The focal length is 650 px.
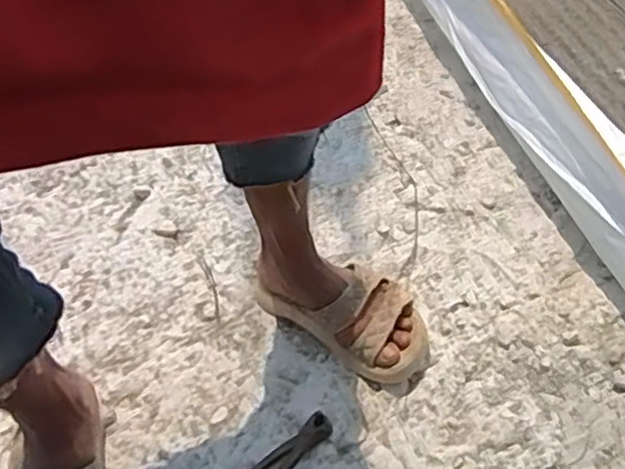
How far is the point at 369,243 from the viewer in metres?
0.981

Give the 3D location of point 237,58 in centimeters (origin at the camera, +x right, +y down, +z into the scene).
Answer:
(-1.6, -4.1, 15.3)

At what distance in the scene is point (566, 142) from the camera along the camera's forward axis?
906mm

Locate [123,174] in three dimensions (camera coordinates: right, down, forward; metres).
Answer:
(-0.296, -0.105, 1.140)

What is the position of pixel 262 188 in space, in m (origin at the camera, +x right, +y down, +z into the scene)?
(-0.050, -0.055, 0.764)

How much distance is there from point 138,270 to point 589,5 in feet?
6.658

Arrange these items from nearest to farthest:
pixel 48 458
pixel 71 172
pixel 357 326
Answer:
pixel 48 458
pixel 357 326
pixel 71 172

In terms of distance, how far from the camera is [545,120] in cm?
94.3

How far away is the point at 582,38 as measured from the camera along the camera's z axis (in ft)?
7.092

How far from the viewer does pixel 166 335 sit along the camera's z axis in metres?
0.945

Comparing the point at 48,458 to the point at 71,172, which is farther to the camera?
the point at 71,172

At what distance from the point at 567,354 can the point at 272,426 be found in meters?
0.383

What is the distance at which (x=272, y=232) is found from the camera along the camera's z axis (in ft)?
2.717

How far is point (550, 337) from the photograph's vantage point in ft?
2.800

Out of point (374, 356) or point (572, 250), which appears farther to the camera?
point (572, 250)

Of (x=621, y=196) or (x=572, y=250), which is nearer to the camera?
(x=621, y=196)

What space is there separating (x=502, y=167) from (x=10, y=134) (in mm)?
965

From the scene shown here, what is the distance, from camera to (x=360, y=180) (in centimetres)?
105.9

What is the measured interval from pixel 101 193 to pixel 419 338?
1.884 feet

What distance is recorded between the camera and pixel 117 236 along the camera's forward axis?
1.069 m

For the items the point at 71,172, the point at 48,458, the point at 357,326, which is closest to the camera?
the point at 48,458

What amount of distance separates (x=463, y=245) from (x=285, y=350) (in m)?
0.293

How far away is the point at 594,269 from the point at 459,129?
0.342 m
